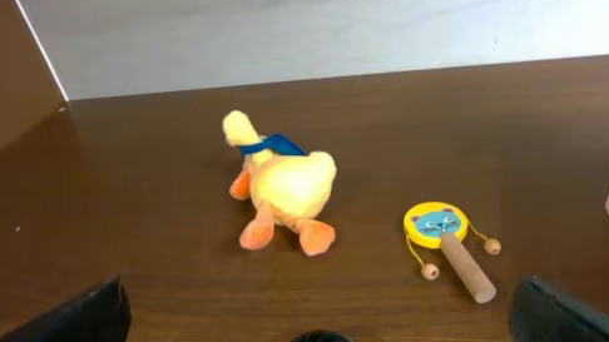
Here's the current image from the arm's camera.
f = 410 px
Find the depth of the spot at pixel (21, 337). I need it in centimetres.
6.9 centimetres, roughly.

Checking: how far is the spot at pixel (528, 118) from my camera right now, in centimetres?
The spot at pixel (528, 118) sits about 44.5 centimetres away.

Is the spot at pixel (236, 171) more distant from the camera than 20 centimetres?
Yes.

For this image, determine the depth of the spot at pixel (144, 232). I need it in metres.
Estimated at 0.396 metres.

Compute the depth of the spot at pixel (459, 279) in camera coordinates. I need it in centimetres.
Its depth is about 29.1 centimetres.

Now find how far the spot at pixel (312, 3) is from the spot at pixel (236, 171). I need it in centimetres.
Best guess: 27.6 centimetres.

